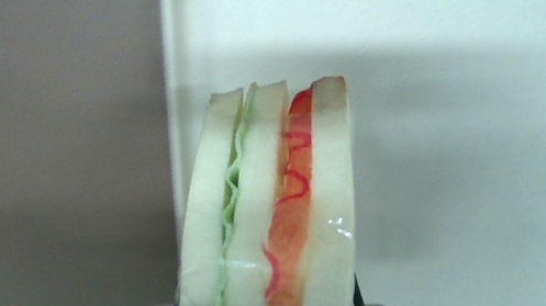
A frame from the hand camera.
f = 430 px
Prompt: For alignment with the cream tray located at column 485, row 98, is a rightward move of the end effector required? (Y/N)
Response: Y

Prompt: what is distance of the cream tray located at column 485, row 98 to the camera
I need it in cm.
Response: 21cm

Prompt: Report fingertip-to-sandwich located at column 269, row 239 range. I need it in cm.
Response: 6cm

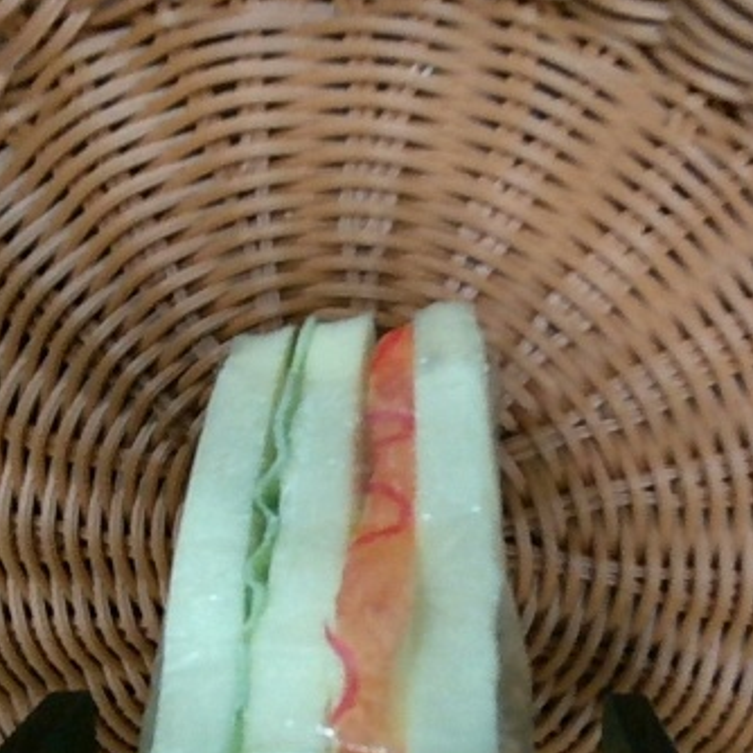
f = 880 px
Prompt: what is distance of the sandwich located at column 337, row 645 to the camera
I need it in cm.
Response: 12cm

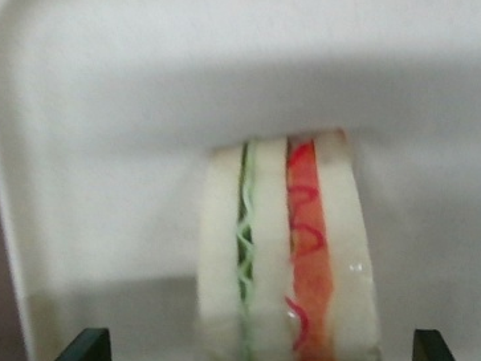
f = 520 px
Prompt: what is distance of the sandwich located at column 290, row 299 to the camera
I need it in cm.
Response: 14cm

